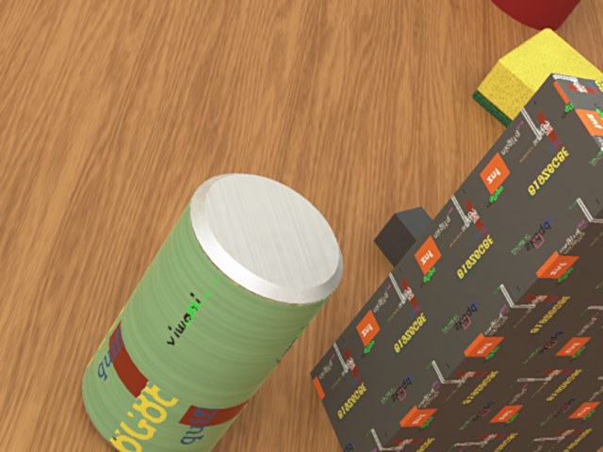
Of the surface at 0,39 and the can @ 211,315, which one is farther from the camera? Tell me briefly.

I'd go with the surface at 0,39.

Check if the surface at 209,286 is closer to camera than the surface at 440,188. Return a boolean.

True

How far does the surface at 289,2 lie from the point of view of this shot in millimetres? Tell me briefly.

Close to 863 mm.

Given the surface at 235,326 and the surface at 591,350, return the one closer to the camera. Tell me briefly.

The surface at 235,326 is closer.

